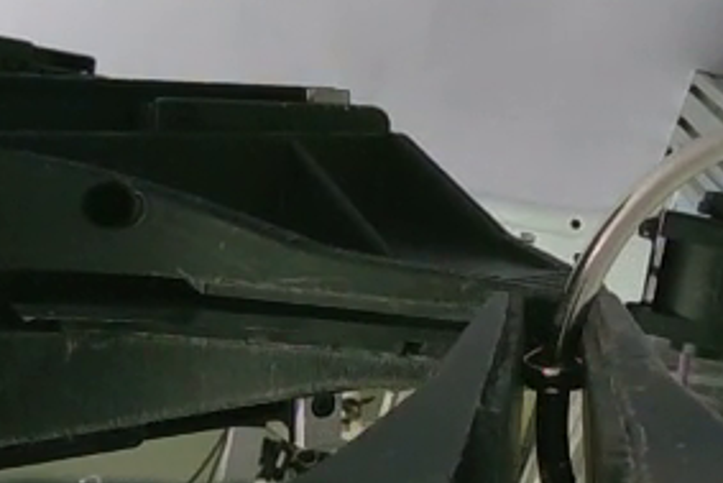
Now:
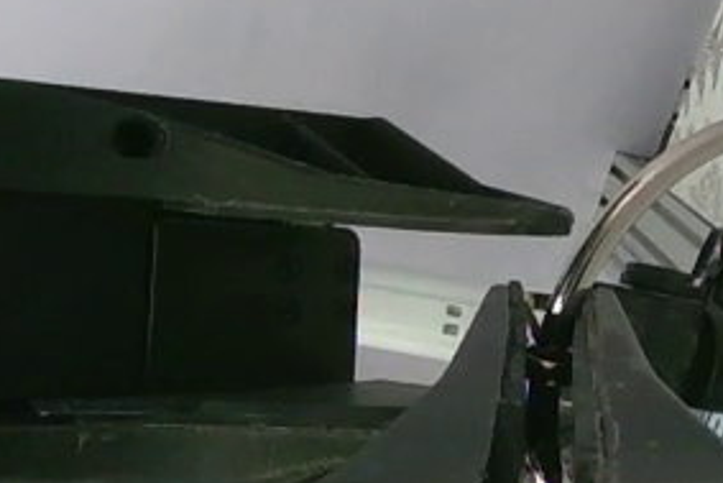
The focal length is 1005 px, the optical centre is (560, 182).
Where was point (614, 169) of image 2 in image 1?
[694, 89]
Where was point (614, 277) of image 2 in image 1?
[691, 206]
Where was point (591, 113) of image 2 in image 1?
[671, 30]
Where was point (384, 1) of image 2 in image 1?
out of view
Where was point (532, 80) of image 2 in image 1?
out of view
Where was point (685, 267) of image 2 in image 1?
out of view
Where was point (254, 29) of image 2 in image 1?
out of view
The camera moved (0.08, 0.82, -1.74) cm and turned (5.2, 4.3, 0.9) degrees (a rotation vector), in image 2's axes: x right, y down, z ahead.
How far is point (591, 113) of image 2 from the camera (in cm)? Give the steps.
Match in image 1: (671, 30)
Lens distortion: small
With the camera's turn undone = (671, 30) rotated by (-5.2, -4.3, -0.9) degrees = (593, 122)
Disparity in y = 122 - 113 = 9 px, too small to triangulate
Depth by eye ~ 86.9 cm
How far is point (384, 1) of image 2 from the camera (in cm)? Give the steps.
Match in image 1: out of view, so can't triangulate
Depth by eye ~ 77.9 cm
